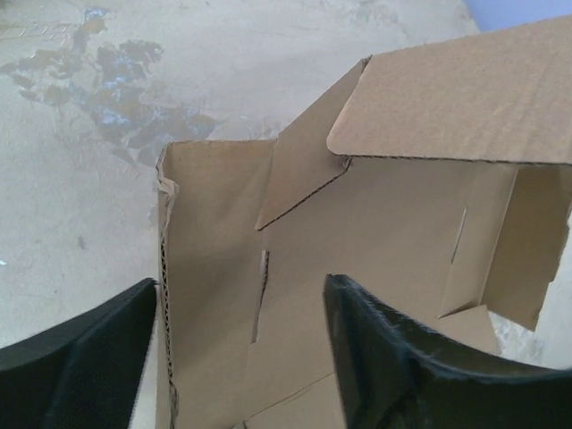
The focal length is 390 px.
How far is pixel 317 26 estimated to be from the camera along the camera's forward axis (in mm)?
452

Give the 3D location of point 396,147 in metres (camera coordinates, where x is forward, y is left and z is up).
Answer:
(0.132, -0.037, 0.023)

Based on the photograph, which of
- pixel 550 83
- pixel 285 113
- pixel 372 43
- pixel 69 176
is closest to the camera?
pixel 550 83

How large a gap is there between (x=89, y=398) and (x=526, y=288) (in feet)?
1.418

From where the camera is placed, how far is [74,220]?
28.1 centimetres

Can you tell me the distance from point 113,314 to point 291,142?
0.116m

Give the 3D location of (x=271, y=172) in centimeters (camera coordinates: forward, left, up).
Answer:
(19.3, 0.8, 2.1)

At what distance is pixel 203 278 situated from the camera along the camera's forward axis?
18.7 centimetres

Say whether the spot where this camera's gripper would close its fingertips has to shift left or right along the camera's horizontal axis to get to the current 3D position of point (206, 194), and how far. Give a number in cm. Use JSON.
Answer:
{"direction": "left", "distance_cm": 2.0}

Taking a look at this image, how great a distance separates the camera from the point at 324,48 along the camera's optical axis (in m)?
0.447

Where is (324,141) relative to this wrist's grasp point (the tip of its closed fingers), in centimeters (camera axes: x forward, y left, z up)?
(1.8, -3.2, 5.7)

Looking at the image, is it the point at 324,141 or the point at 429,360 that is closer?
the point at 429,360

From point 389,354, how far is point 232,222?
4.77 inches

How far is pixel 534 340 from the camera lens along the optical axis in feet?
1.557

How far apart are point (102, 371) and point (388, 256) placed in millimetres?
258

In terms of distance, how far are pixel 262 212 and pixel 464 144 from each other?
105 mm

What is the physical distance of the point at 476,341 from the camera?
0.423m

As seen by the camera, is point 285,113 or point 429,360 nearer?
point 429,360

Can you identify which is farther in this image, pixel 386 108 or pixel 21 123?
pixel 21 123

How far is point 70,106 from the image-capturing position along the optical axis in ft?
0.989

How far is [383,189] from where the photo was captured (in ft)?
0.913

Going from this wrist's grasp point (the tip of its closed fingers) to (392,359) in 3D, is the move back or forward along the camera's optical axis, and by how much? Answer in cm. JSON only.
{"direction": "back", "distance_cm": 7.1}

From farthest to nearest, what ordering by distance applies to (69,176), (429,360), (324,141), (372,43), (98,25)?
(372,43) → (98,25) → (69,176) → (324,141) → (429,360)

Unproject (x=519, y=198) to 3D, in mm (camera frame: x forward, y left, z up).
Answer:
(404, -240, 16)

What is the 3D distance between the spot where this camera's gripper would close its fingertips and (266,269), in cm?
7.1

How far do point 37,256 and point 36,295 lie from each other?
2.7 centimetres

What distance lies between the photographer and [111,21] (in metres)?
0.337
